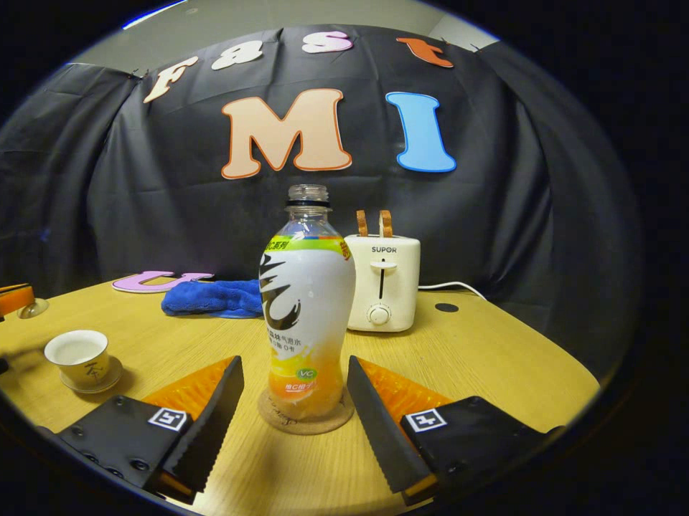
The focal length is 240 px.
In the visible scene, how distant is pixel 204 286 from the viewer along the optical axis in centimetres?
40.5

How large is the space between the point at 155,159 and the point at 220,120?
1.106 feet

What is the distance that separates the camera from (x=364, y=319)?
1.207 feet

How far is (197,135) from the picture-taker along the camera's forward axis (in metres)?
0.557

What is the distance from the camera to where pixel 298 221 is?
13.9cm

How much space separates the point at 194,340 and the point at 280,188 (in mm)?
485

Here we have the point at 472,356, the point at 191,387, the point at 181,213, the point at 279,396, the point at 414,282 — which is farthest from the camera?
the point at 181,213

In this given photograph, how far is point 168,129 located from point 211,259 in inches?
24.48

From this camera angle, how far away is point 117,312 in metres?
0.309

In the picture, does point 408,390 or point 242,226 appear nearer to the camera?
point 408,390

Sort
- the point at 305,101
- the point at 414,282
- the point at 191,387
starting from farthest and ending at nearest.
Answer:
1. the point at 305,101
2. the point at 414,282
3. the point at 191,387

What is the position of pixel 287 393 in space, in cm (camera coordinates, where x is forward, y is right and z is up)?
(13.8, -3.7, -11.3)

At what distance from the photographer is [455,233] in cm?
58.7

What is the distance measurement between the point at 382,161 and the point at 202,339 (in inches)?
24.25

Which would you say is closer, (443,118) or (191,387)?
(191,387)

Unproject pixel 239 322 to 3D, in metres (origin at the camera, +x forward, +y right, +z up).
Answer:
(0.383, -0.192, -0.137)

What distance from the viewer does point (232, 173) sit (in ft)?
1.872

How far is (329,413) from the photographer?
16.5 cm

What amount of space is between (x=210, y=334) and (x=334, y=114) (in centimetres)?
67.1

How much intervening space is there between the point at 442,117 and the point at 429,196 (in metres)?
0.292

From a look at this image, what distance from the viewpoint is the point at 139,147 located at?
56.2 cm

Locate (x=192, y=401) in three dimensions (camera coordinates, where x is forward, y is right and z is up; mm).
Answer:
(70, -66, -77)

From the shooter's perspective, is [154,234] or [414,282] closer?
[414,282]
